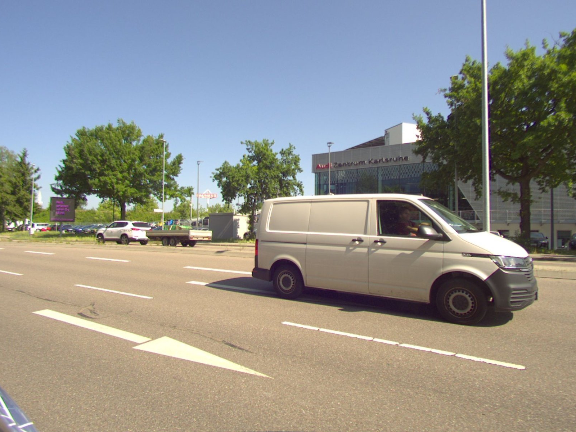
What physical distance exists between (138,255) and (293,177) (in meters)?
16.8

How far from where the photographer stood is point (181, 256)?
1519 centimetres

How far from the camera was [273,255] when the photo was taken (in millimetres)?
6875

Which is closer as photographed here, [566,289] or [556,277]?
[566,289]

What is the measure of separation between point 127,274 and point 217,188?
19.6 meters

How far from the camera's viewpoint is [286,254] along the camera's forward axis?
6.73 meters

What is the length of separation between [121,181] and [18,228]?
28309 millimetres

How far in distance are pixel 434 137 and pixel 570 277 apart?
16.5 meters

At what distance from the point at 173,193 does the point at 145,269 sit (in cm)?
3512

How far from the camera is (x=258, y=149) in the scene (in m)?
30.1

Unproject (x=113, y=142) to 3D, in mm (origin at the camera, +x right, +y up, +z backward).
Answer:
(-18711, 7611, -38101)

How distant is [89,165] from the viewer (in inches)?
1452

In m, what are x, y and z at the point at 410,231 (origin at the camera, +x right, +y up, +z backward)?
(1.93, -0.24, -5.69)

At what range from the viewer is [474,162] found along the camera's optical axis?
1989 cm

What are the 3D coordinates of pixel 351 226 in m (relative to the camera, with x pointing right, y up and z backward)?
(1.27, -0.20, -7.22)

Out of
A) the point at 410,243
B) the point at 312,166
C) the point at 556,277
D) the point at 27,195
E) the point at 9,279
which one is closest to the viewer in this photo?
the point at 410,243

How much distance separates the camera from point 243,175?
2933cm

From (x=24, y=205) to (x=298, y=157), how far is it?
49567 millimetres

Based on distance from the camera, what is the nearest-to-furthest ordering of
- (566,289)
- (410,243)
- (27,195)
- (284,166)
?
(410,243) → (566,289) → (284,166) → (27,195)

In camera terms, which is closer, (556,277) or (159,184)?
(556,277)

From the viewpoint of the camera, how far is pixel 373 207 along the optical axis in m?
5.96

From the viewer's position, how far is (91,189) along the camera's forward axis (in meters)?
36.7

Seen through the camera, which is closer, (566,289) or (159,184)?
(566,289)
